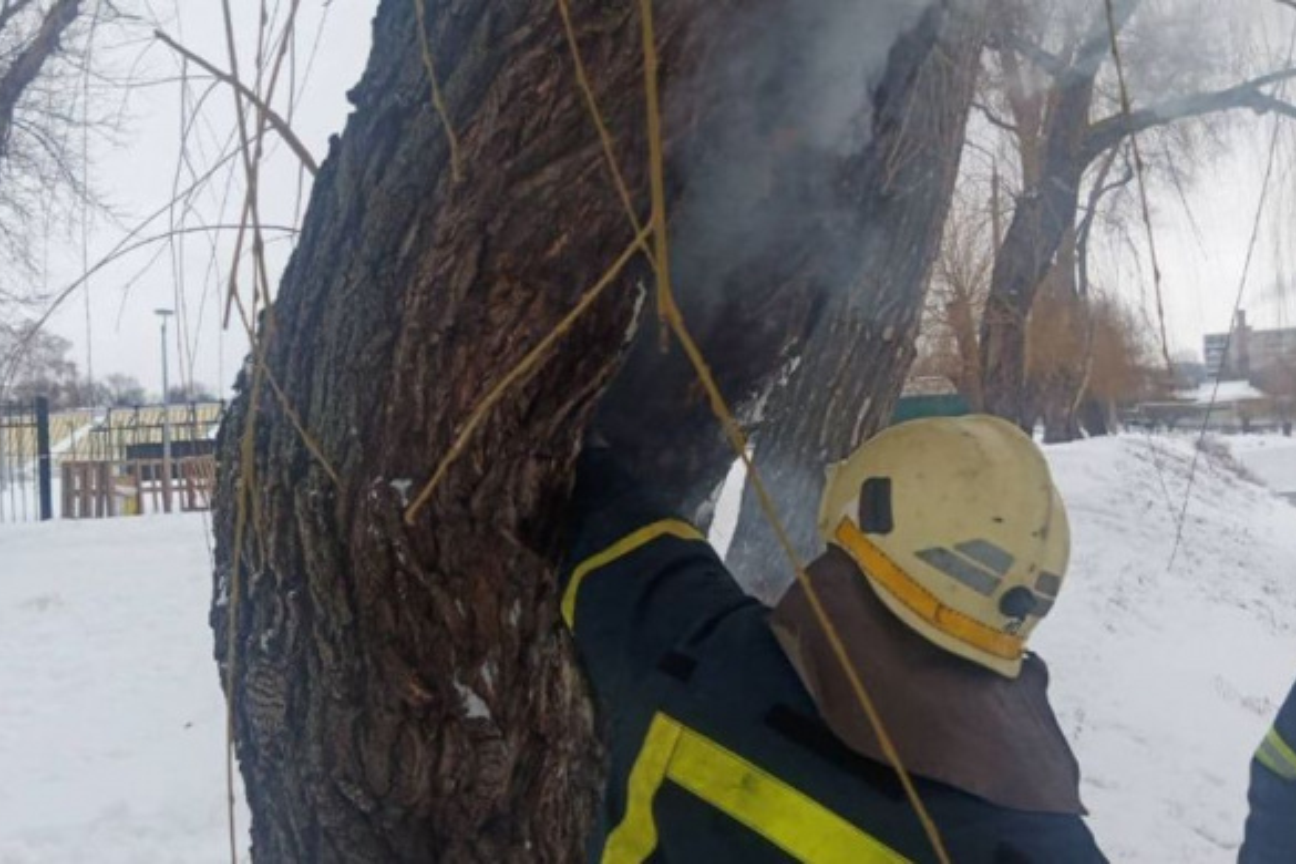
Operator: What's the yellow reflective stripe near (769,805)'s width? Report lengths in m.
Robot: 0.06 metres.
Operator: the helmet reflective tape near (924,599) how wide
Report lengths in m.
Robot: 0.03 metres.
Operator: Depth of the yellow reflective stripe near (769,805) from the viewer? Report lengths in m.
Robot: 1.79 metres.
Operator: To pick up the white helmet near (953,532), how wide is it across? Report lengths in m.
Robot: 0.23 metres.
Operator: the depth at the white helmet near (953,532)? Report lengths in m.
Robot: 1.80 metres.
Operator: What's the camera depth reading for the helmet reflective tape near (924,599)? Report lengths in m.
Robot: 1.80 metres.
